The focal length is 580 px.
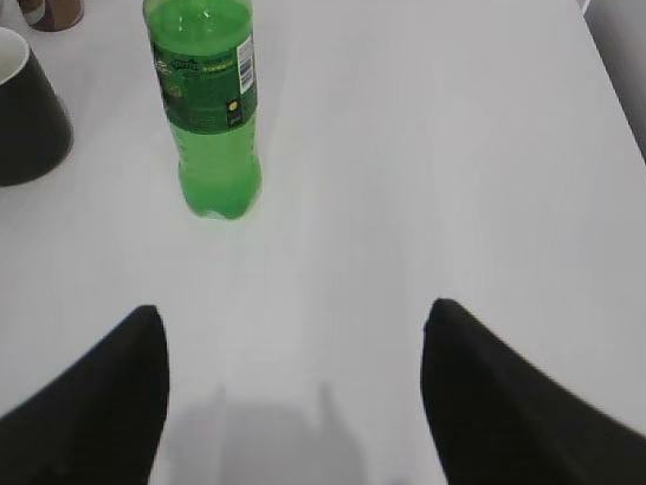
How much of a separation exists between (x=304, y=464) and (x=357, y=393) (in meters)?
0.051

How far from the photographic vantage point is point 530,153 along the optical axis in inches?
18.32

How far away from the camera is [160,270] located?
15.31 inches

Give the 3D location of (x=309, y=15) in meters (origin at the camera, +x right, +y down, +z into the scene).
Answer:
(-0.013, -0.220, 0.559)

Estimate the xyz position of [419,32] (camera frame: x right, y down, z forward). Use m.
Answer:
(0.091, -0.199, 0.550)

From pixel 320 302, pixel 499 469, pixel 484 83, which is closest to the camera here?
pixel 499 469

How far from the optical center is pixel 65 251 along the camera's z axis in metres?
0.394

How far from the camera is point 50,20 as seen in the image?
520 millimetres

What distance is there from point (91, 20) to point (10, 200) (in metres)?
0.219

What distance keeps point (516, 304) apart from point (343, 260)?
0.381 feet

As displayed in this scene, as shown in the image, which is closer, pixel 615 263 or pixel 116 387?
pixel 116 387

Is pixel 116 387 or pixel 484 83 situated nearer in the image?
pixel 116 387

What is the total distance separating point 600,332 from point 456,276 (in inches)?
3.70

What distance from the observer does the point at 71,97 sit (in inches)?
18.95

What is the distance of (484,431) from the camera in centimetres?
9.1

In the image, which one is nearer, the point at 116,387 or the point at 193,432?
the point at 116,387

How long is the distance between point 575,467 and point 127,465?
0.068 m

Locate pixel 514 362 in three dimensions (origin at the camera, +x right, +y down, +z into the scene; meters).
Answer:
(0.030, 0.019, 0.094)

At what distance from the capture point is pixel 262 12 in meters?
0.561

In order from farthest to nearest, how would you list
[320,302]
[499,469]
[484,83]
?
1. [484,83]
2. [320,302]
3. [499,469]

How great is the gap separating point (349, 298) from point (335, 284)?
0.014m

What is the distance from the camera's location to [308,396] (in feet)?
1.129

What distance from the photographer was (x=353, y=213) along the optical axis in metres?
0.423
